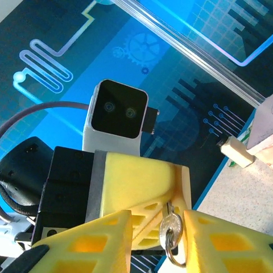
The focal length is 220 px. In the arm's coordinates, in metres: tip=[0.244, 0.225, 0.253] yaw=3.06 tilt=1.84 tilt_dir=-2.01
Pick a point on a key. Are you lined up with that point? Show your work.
Key: at (170, 228)
Spot straight below the gripper: (157, 221)
Gap right in the image: about 0.002 m
Gap up in the image: about -0.001 m
Image right, in the arm's axes = (cos(yaw), sin(yaw)) = (cos(3.06), sin(3.06)) = (-0.997, 0.082)
Image up, in the arm's axes = (-sin(yaw), cos(yaw)) = (-0.082, -0.997)
Move = gap right * image right + gap up * image up = 0.002 * (-0.997, 0.082) + (-0.001) * (-0.082, -0.997) = (-0.002, 0.001) m
New position = tip + move = (0.244, 0.225) + (-0.002, 0.001) = (0.242, 0.226) m
Length of the move = sqrt((-0.002)^2 + 0.001^2) = 0.002 m
Lined up (within 0.02 m)? 0.002 < 0.02, so yes
